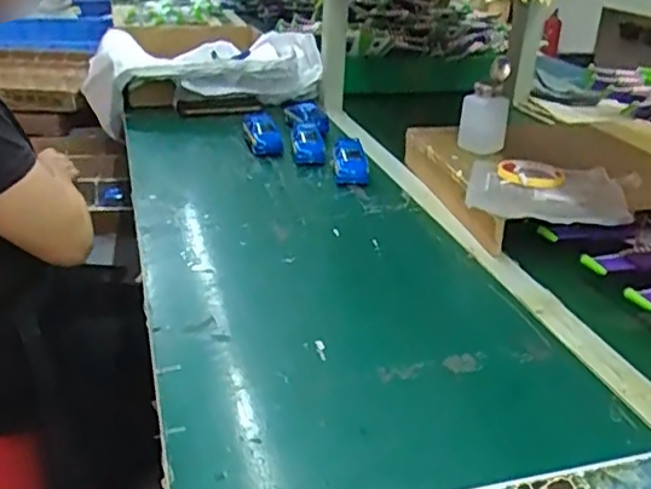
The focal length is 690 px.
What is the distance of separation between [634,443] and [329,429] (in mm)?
249

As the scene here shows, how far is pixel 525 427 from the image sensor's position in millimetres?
579

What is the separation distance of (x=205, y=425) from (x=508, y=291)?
1.255 ft

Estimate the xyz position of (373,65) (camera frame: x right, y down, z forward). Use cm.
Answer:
(10.2, -38.1, 148.0)

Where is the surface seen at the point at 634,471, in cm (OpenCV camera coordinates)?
(23.9, 17.6, 53.7)

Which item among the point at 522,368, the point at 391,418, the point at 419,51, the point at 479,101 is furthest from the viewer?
the point at 419,51

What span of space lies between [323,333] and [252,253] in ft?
0.64

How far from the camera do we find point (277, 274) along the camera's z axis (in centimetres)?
80.6

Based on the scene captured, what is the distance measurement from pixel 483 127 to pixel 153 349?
55.0cm

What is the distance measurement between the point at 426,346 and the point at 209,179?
56.0 cm

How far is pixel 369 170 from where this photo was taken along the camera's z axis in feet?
3.46

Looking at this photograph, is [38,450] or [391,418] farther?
[38,450]

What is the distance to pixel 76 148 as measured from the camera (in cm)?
162.0

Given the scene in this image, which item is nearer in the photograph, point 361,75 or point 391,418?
point 391,418

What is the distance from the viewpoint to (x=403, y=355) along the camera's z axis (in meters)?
0.66

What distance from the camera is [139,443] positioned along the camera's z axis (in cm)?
111.9

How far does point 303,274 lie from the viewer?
81.1cm

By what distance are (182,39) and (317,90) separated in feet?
2.74

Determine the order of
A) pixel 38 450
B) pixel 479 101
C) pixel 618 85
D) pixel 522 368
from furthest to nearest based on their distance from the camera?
pixel 618 85 > pixel 38 450 > pixel 479 101 > pixel 522 368

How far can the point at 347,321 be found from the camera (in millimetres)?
715

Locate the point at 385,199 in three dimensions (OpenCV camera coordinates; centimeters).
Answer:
(8.6, -6.5, 99.9)

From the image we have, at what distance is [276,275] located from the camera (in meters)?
0.80
